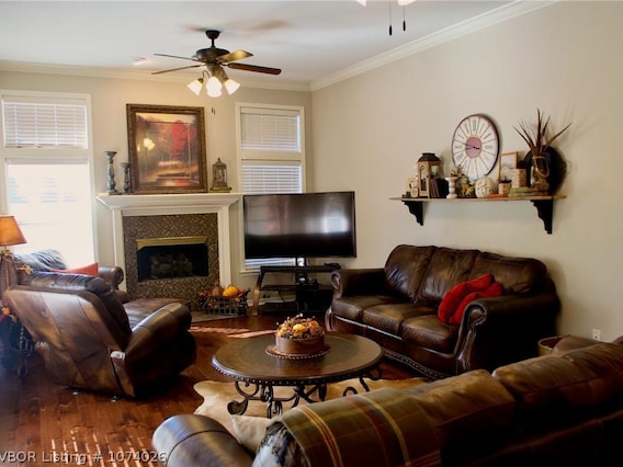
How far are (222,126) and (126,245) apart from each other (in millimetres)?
1908

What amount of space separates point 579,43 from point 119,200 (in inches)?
194

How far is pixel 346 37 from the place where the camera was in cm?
514

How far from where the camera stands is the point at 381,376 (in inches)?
162

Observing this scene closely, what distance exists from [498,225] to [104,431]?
11.3ft

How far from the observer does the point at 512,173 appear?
4191mm

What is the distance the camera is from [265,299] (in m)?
7.20

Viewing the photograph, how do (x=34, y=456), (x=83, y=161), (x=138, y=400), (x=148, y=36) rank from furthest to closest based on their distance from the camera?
(x=83, y=161)
(x=148, y=36)
(x=138, y=400)
(x=34, y=456)

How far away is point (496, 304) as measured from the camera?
368 centimetres

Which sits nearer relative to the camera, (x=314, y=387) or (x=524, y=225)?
(x=314, y=387)

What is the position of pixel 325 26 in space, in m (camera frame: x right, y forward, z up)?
(0.12, 4.78, 1.84)

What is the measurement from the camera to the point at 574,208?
3.95 metres

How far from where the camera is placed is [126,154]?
6.47 meters

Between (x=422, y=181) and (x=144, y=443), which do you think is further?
(x=422, y=181)

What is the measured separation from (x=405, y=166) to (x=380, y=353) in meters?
2.87

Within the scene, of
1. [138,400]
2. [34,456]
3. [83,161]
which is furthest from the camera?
[83,161]

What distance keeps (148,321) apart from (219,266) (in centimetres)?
299

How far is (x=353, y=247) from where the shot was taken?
21.3 ft

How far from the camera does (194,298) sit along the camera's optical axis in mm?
6868

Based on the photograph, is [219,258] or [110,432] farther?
[219,258]

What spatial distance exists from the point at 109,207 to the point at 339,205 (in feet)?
8.94

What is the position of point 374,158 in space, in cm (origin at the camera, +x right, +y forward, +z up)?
(73, 621, 87)

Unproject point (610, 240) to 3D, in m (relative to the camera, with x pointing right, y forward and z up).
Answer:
(2.09, 3.71, -0.05)
